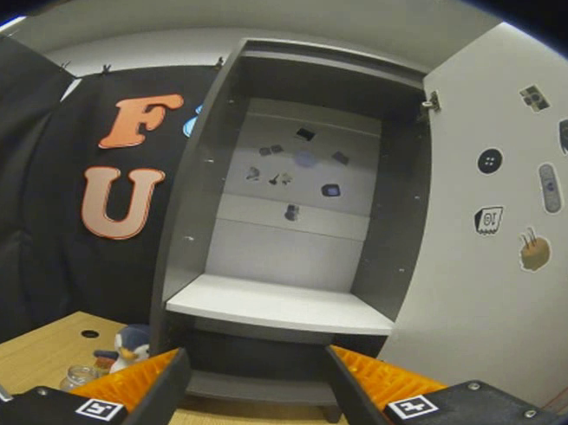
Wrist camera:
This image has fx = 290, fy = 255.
Operator: Ranking the spot at (120, 207) and the spot at (204, 189) by distance from the camera, which comes out farther? Answer in JSON.
Robot: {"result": "spot at (120, 207)"}
Operator: What's the spatial distance between the spot at (394, 305) and the spot at (363, 405) in inches? Round it. Answer in JSON.
Robot: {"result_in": 18}
Operator: How far away does the spot at (316, 67) sit from the point where this was shot in inches? Round it. Answer in JSON.
Robot: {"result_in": 22}
Operator: What's the as-the-crow-flies distance from the spot at (316, 67) to the spot at (120, 207) in inches? Round it. Answer in JSON.
Robot: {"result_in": 34}
Operator: The spot at (363, 405) is how far from the camera in inches? Round it. Answer in JSON.
Robot: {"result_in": 3}
Operator: In three-dimensional space, how far apart are the spot at (111, 402) and the spot at (204, 189) in inches? Round it. Answer in JSON.
Robot: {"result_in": 20}
Operator: What's the depth of the spot at (316, 135) in this frame in inches? Round it. Answer in JSON.
Robot: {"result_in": 33}
Operator: Depth of the spot at (394, 305) minus depth of the spot at (111, 402) in inches? Round it. Answer in JSON.
Robot: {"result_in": 16}
